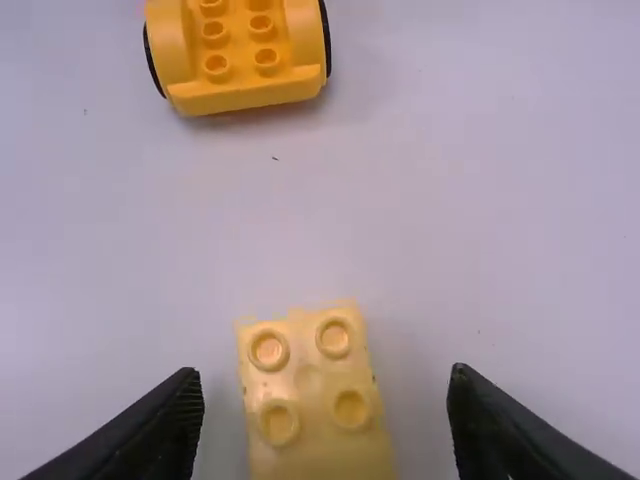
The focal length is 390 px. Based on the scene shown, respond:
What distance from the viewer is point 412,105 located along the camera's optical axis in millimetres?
150

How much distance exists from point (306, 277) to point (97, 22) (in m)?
0.147

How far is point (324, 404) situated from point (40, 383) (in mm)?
84

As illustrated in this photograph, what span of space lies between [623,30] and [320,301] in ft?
0.571

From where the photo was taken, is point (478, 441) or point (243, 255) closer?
point (478, 441)

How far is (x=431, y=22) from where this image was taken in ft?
0.549

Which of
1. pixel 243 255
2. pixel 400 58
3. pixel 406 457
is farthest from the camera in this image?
pixel 400 58

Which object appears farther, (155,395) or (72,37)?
(72,37)

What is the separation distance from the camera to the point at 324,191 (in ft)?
0.443

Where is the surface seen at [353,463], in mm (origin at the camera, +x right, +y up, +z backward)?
(7, -49, -87)

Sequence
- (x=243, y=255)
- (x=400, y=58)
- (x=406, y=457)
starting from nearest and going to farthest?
(x=406, y=457) < (x=243, y=255) < (x=400, y=58)

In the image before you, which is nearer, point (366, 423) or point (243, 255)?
point (366, 423)

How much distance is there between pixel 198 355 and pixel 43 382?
0.044m

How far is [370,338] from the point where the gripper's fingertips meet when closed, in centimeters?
2.6

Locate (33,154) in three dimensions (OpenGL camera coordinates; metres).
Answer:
(-0.105, 0.033, -0.141)

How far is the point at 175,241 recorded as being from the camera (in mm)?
128

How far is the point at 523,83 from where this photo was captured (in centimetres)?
15.4

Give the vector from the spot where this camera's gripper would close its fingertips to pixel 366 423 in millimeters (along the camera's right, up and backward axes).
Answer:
(10, -6, 6)

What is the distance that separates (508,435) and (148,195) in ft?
0.408

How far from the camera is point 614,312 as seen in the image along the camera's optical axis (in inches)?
4.68

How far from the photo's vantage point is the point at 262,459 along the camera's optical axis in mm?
87

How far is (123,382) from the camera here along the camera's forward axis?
0.364ft

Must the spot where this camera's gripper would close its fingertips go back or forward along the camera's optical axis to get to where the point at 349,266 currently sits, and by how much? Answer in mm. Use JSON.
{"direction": "forward", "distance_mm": 30}

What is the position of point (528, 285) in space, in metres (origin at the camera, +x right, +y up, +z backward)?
(0.065, -0.013, -0.122)

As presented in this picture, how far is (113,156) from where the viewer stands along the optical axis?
0.141 metres

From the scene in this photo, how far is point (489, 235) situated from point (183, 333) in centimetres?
10.2

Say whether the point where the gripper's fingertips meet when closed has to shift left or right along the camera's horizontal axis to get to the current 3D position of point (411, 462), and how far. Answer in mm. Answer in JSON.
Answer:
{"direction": "right", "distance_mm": 23}
